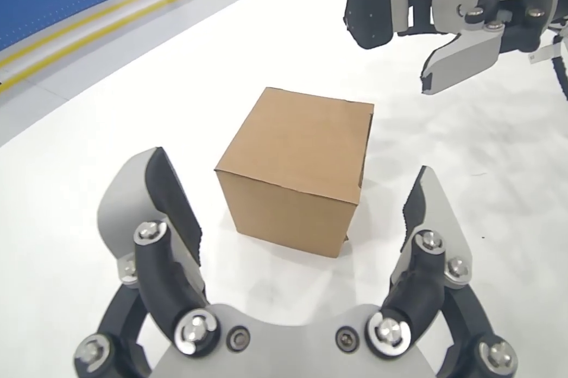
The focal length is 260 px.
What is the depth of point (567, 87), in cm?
18.9
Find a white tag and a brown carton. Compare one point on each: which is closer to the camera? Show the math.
White tag: at (549, 52), depth ≈ 18.6 cm
Brown carton: at (290, 169), depth ≈ 14.3 cm
Comparison: 14.3 < 18.6
Closer: brown carton
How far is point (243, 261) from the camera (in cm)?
18.9
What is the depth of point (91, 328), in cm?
15.9
